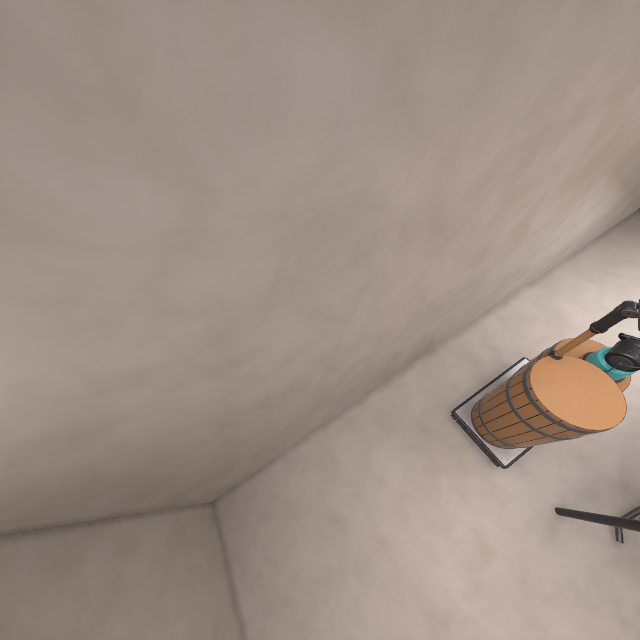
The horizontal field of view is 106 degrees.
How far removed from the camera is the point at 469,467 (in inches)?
73.17

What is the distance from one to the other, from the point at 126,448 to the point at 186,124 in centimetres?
109.4

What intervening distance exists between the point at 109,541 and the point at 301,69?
1.99 meters

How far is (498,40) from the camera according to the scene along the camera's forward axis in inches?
22.50

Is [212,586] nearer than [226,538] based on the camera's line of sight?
Yes

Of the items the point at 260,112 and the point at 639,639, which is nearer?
the point at 260,112

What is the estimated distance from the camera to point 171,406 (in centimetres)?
88.2

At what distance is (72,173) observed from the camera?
0.37 metres

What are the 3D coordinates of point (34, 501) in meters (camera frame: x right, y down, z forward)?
(-1.011, 0.643, 0.850)

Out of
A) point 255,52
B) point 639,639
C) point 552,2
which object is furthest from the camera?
point 639,639

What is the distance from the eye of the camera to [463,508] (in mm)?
1738

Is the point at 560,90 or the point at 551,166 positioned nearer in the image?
the point at 560,90

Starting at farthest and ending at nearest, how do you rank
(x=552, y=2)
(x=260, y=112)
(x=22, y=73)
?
1. (x=552, y=2)
2. (x=260, y=112)
3. (x=22, y=73)

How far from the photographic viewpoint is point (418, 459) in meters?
1.94

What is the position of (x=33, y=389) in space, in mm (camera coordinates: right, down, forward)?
(-680, 165, 570)

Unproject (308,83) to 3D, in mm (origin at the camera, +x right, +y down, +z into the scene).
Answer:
(-21, -435, 442)

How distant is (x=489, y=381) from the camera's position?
2164 mm

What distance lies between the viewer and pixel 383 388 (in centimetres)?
229.4

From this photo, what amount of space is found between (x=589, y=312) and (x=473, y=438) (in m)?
1.81

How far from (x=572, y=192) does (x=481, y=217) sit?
92.8 cm

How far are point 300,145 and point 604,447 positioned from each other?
2.83m

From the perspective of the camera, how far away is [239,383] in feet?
3.32

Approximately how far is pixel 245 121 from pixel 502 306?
2951mm
